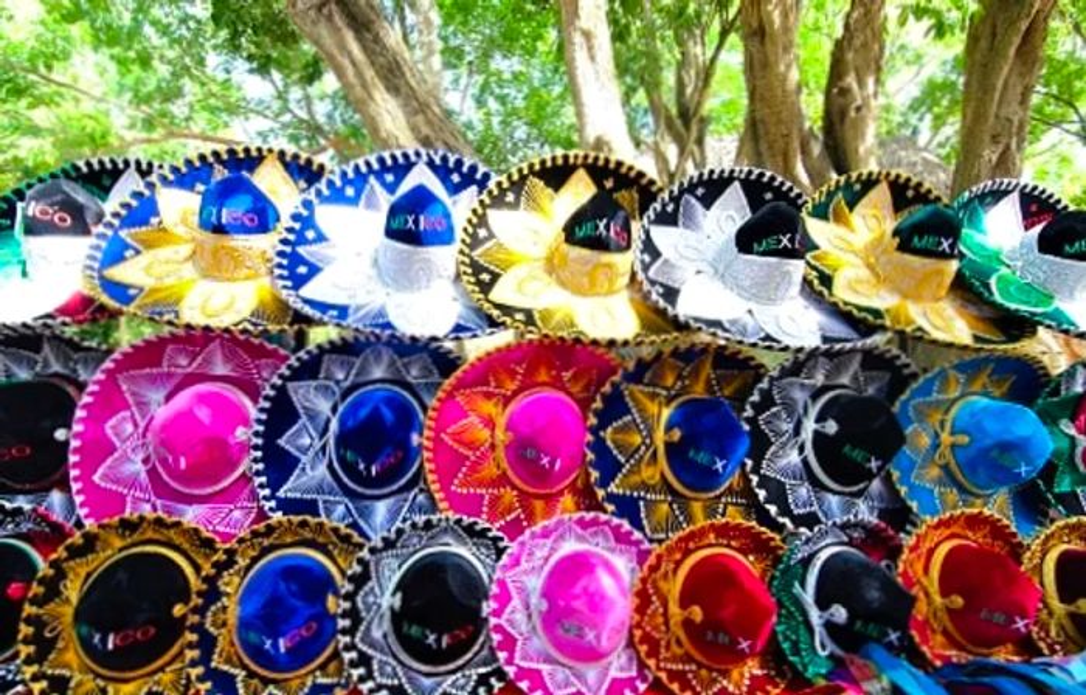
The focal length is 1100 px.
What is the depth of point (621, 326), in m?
2.29
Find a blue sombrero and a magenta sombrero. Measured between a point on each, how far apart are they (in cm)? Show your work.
Blue sombrero: at (202, 241), depth ≈ 230.4 cm
Magenta sombrero: at (172, 430), depth ≈ 221.8 cm
Offset in the image plane ≈ 39.2 cm
Depth offset = 230.4 - 221.8 = 8.6 cm
Straight-line distance = √(offset in the image plane² + depth offset²) = √(39.2² + 8.6²) = 40.1 cm
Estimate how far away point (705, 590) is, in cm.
218.2
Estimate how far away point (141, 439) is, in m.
2.32
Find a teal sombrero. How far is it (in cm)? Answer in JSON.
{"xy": [975, 441], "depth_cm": 244.8}
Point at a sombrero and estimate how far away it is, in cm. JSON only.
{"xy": [736, 261], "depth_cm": 236.5}
